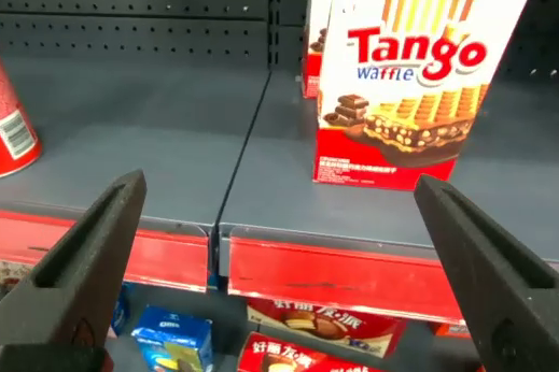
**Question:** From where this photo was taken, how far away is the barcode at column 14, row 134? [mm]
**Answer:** Estimated at 290 mm.

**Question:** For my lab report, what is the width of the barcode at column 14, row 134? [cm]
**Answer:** Close to 2.2 cm.

